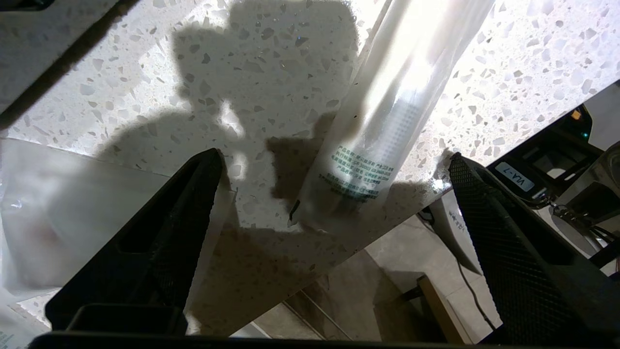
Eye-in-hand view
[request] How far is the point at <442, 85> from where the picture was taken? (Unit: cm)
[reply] Estimated at 11.4 centimeters.
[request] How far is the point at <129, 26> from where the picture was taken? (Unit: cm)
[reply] Estimated at 10.9 centimeters.
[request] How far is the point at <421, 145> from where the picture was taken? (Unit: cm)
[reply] Estimated at 12.8 centimeters.
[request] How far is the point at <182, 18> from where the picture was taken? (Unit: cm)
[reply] Estimated at 10.9 centimeters.
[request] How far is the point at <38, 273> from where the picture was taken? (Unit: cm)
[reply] Estimated at 12.6 centimeters.
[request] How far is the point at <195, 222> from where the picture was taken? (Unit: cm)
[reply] Estimated at 9.9 centimeters.
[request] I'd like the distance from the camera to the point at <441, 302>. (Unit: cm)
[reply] Its depth is about 110.2 centimeters.
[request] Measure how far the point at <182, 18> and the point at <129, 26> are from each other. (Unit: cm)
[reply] They're about 1.9 centimeters apart.
